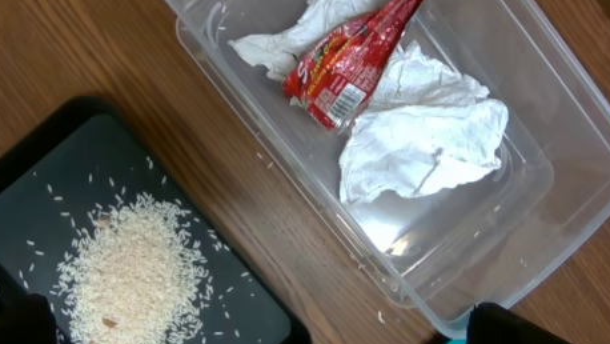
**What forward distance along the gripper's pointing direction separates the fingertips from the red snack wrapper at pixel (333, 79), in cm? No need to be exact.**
27 centimetres ahead.

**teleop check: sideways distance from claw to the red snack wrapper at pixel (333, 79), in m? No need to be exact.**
Close to 0.06 metres to the right.

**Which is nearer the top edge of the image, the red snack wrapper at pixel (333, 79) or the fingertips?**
The red snack wrapper at pixel (333, 79) is closer to the top edge than the fingertips.

